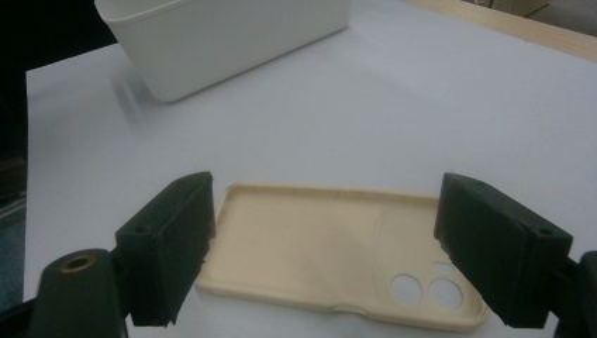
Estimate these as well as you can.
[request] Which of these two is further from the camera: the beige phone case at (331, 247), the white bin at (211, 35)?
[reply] white bin
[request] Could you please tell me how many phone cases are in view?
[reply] One
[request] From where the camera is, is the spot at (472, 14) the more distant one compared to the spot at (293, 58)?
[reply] yes
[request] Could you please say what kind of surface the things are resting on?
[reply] A white tabletop
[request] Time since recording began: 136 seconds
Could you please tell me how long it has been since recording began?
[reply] It has been 136 seconds since recording began.
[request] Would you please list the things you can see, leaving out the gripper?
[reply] A beige phone case and a white bin
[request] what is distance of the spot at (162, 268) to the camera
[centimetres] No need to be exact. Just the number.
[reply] 7
